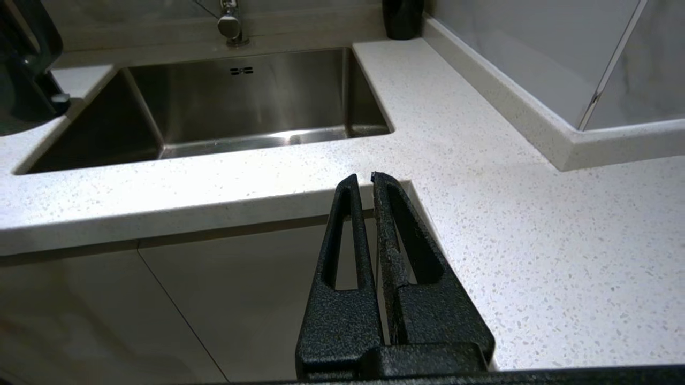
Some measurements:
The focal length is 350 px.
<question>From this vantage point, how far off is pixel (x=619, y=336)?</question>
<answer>~26.2 cm</answer>
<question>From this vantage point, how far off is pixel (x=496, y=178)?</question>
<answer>~40.1 cm</answer>
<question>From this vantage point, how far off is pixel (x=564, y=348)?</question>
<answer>~25.8 cm</answer>
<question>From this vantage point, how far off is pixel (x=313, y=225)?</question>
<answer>~45.1 cm</answer>
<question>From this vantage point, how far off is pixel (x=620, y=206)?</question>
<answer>~35.9 cm</answer>
